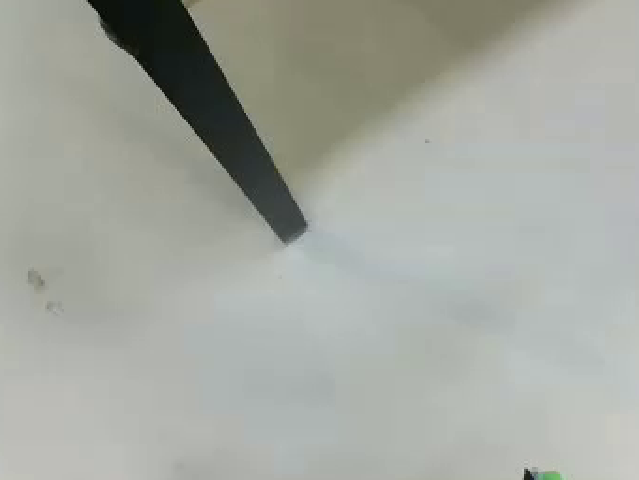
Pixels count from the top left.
camera range to pixel 316,249 - 0.239 m.
pixel 435,441 camera range - 0.222 m.
sensor-to-pixel 638,4 distance - 0.248 m.
camera-to-pixel 388,96 distance - 0.248 m.
distance from camera to pixel 299,354 - 0.232 m.
Euclidean pixel 638,4–pixel 495,127 - 0.087 m.
pixel 495,127 camera range - 0.242 m.
